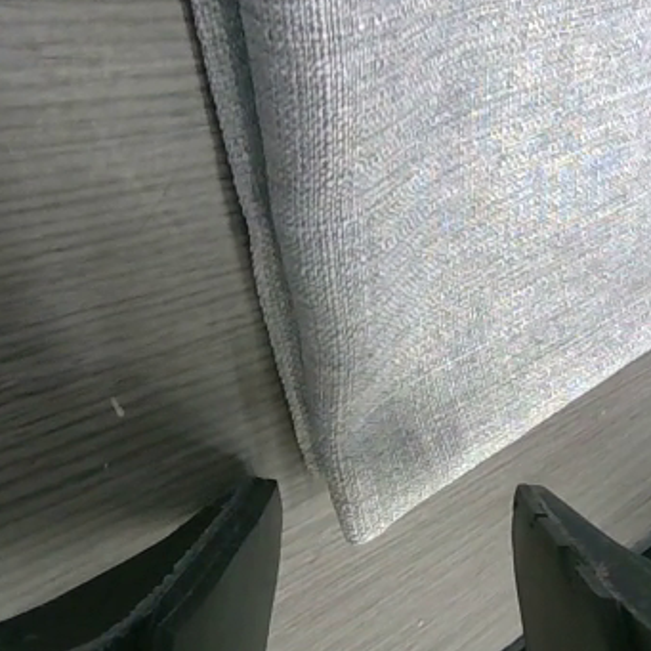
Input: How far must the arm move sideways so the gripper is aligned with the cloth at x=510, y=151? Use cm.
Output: right by 2.4 cm
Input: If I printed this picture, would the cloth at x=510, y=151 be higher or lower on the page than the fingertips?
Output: higher
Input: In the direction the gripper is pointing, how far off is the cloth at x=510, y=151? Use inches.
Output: 2.0 in
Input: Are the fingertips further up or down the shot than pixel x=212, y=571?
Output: up
